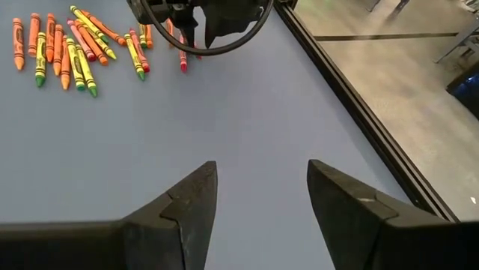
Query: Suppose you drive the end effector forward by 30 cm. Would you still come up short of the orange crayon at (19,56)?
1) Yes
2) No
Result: 2
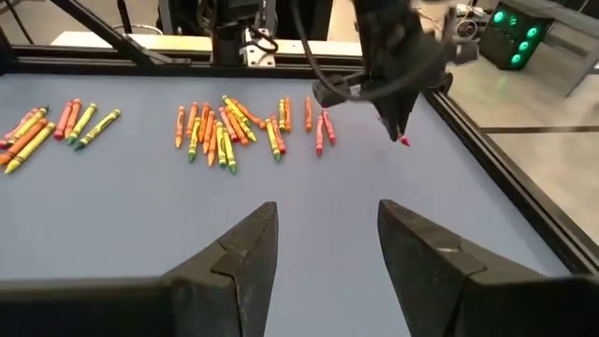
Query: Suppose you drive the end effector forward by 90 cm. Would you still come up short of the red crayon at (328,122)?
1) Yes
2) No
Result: 2
